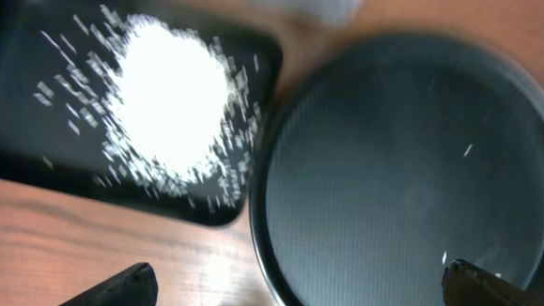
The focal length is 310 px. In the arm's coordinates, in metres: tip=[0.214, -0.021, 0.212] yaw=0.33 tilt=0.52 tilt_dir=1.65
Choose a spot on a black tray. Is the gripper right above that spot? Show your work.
Black tray: at (37, 137)
Going straight down, the gripper lands at: (271, 211)
Error right in the picture ≈ -0.226 m
Error up in the picture ≈ 0.071 m
Picture right, in the arm's axes = (cos(yaw), sin(yaw)) = (cos(0.33), sin(0.33)) = (0.946, 0.324)
Picture up, in the arm's axes = (-sin(yaw), cos(yaw)) = (-0.324, 0.946)
Move = error right × picture right + error up × picture up = -0.226 × (0.946, 0.324) + 0.071 × (-0.324, 0.946) = (-0.237, -0.006) m
New position = tip + move = (0.214, -0.021) + (-0.237, -0.006) = (-0.023, -0.027) m
Length of the move = √((-0.237)² + (-0.006)²) = 0.237 m
Lined up (within 0.02 m)? 0.237 ≥ 0.02, so no
